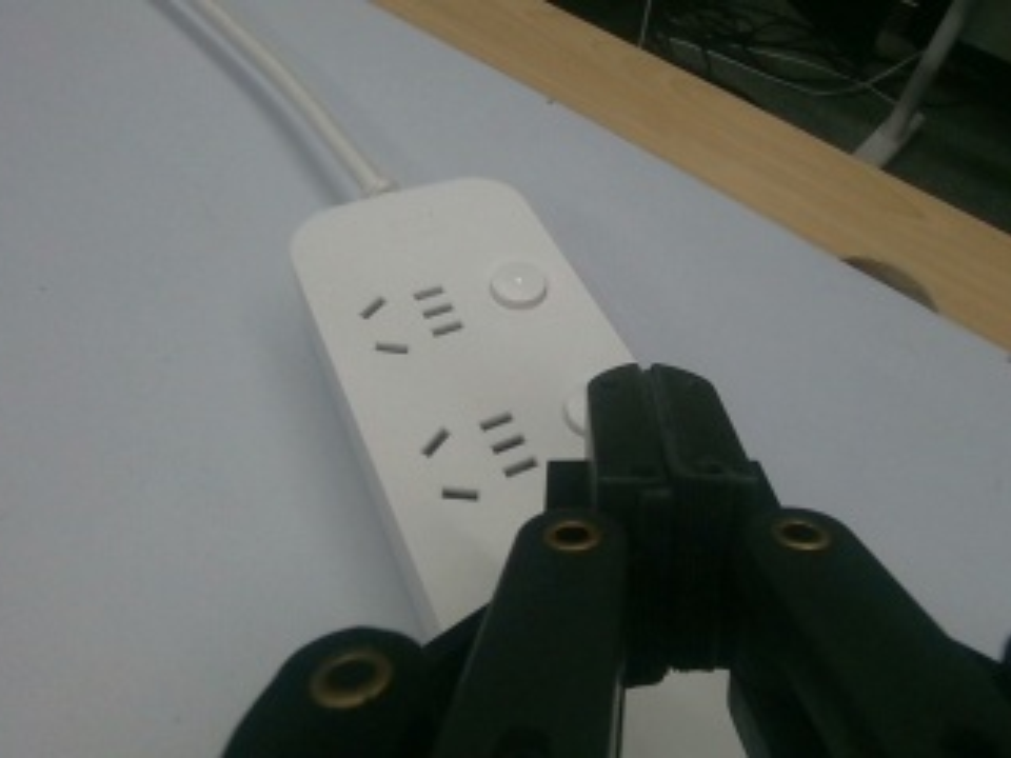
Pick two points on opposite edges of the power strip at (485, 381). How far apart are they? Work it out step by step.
Real span: about 6.5 cm
Endpoints: (359, 429), (614, 334)
Apparent span = sqrt((614 - 359)^2 + (429 - 334)^2) = 272 px
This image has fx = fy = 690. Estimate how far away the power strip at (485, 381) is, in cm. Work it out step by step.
Depth = focal length * real span / apparent span = 690 * 6.5 / 272 = 16.5 cm
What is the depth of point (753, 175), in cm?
29.6
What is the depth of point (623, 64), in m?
0.335
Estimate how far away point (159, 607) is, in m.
0.152
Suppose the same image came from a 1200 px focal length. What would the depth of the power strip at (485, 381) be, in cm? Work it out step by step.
Depth = focal length * real span / apparent span = 1200 * 6.5 / 272 = 28.7 cm
